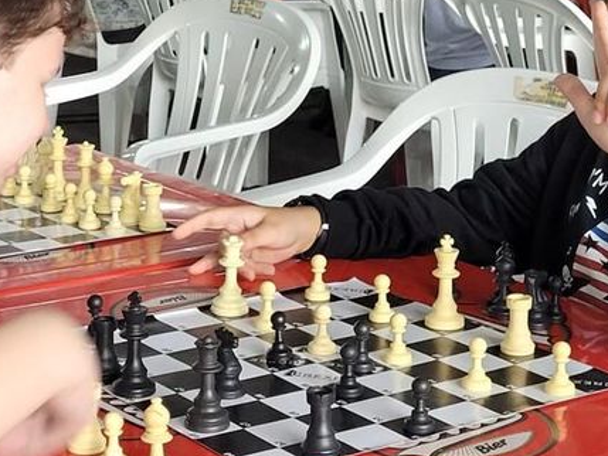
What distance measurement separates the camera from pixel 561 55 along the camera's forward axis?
392cm

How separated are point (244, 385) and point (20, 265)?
1.90ft

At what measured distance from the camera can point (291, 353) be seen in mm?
1733

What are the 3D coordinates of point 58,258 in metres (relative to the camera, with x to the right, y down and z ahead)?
(-0.33, 0.04, 2.17)

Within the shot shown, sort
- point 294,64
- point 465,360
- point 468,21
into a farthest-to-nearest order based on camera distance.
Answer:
point 468,21 > point 294,64 > point 465,360

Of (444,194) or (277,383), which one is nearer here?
(277,383)

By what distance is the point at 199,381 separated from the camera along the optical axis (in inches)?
66.1

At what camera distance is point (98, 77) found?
145 inches

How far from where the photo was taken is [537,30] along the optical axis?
13.0 feet

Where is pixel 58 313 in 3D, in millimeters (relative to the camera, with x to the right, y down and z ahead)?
(-187, 65, 1233)

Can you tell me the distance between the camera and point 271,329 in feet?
6.07

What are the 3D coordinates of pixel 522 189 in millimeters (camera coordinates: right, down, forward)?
(320, -57, 2366)

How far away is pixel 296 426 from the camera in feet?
5.09

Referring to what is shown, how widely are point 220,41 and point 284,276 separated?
1650 millimetres

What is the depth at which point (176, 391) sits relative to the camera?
1654 millimetres

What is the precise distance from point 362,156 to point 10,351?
5.81ft

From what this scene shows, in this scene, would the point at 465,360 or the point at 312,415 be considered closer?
the point at 312,415

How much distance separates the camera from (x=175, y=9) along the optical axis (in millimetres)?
3733

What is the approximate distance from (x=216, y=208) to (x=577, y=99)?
58 cm

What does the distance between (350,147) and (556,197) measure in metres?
2.68

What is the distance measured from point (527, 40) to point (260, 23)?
2.66 ft

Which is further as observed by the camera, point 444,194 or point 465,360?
point 444,194

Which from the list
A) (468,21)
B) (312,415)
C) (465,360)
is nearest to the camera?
(312,415)
